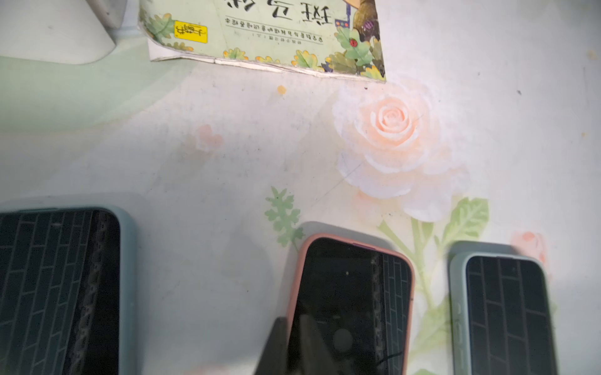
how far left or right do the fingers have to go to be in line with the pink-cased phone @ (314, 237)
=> 1.2 centimetres to the right
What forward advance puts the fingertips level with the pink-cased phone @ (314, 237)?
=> 3.8 centimetres
